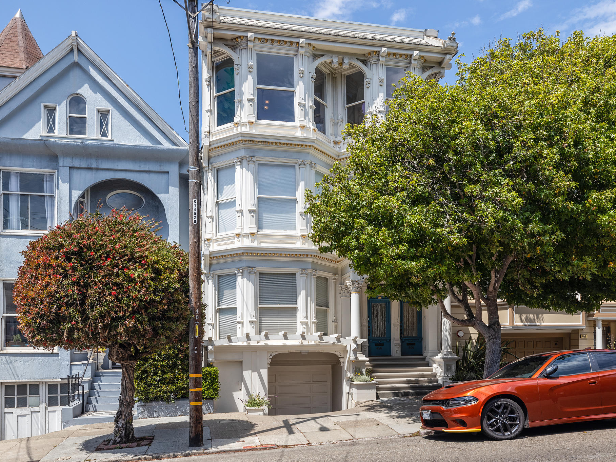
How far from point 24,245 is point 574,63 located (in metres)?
16.7

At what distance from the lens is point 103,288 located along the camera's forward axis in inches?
414

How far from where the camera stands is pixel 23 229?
733 inches

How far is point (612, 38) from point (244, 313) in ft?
40.4

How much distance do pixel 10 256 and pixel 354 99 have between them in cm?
1259

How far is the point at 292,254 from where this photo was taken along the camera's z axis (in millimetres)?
17531

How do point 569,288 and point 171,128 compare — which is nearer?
point 569,288

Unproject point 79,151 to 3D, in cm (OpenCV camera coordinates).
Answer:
(-749, -261, 1883)

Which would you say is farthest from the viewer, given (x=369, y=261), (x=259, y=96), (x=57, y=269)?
(x=259, y=96)

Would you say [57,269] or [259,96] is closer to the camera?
[57,269]

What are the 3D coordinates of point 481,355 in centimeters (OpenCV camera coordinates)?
(549, 393, 1812)

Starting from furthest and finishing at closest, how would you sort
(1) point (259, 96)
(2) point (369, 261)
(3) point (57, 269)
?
1. (1) point (259, 96)
2. (2) point (369, 261)
3. (3) point (57, 269)

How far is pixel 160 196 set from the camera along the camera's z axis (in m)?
19.4

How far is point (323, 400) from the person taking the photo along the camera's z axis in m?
18.8

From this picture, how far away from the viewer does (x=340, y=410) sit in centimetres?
1622

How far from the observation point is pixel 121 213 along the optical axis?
12056mm

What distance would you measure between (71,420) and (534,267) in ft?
40.5

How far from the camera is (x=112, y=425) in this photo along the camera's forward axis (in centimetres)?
1479

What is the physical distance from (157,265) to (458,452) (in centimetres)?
640

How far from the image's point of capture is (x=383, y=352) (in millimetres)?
19343

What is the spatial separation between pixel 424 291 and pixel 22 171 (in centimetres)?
1380

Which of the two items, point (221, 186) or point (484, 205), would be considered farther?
point (221, 186)

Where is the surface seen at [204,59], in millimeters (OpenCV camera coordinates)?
(-3350, -5589, 18642)
